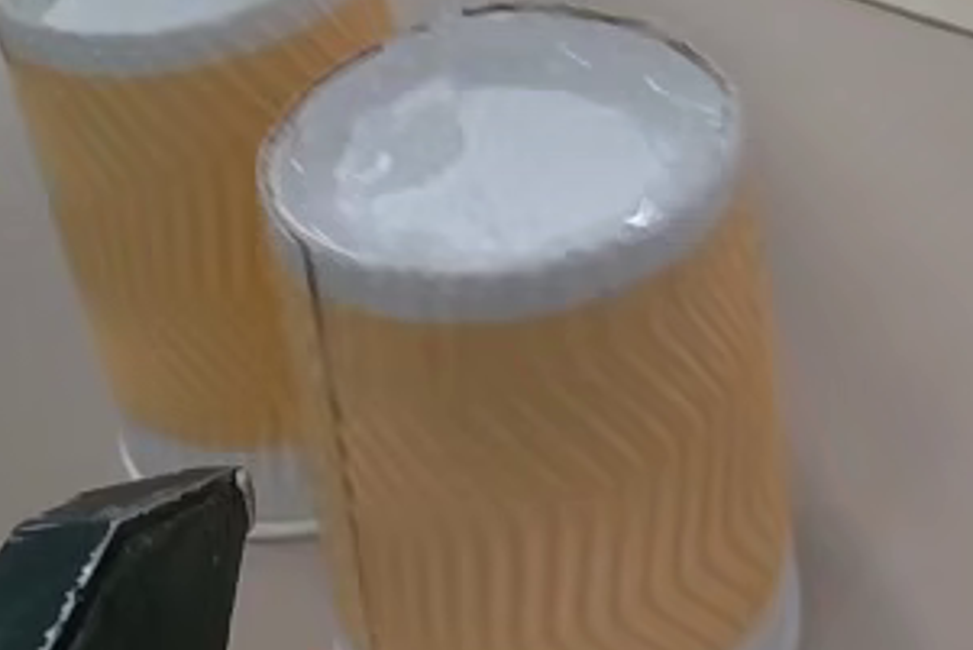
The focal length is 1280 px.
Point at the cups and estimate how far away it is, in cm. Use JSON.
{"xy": [541, 434], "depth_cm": 14.2}
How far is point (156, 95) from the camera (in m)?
0.18
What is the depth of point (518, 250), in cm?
13.4
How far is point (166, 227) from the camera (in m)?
0.18
